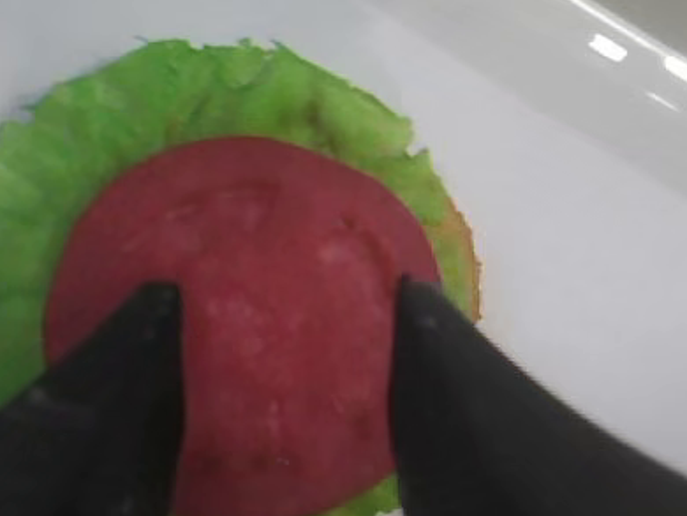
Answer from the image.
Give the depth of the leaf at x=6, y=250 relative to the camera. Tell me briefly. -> Depth: 7.1 in.
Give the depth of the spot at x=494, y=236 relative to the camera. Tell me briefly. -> Depth: 8.7 in.
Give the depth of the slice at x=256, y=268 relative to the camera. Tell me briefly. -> Depth: 6.5 in.
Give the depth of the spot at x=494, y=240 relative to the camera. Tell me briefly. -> Depth: 8.7 in.
